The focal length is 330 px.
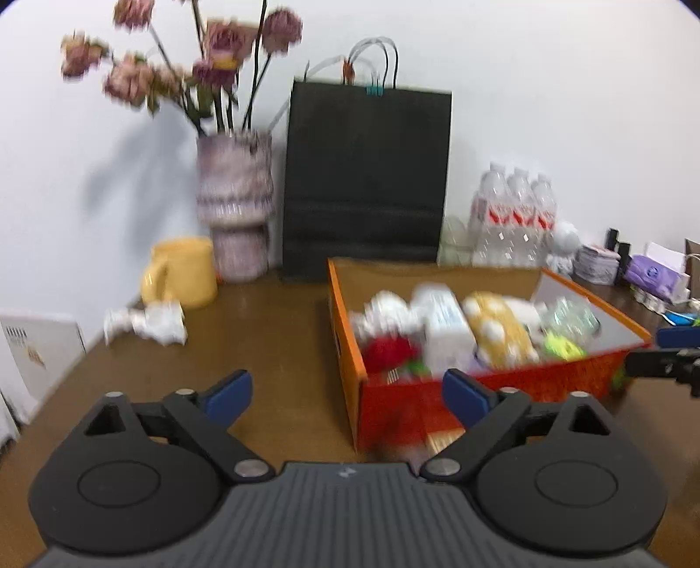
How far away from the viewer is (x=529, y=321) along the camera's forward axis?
347mm

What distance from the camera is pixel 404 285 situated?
0.417 m

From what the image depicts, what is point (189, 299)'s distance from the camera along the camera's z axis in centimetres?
41.7

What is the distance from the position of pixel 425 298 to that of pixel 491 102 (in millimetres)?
513

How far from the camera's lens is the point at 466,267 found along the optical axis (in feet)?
1.378

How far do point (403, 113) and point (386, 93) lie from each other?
1.69 inches

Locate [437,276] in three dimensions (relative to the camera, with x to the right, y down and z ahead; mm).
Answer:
(118, -22, 418)

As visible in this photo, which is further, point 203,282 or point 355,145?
point 355,145

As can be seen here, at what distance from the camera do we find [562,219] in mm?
652

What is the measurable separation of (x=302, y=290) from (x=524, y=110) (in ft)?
1.951

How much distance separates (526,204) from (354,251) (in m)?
0.376

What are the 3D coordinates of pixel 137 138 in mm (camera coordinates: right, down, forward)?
(-422, -310, 502)

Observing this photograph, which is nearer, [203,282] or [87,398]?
[87,398]

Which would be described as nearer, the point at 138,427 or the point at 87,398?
the point at 138,427

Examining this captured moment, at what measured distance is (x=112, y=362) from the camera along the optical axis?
283 millimetres

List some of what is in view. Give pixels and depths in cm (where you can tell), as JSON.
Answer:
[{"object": "box", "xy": [350, 385]}, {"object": "mug", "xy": [184, 273], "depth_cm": 40.1}]

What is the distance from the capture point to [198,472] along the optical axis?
0.177 ft

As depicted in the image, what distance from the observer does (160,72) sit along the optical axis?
346 millimetres
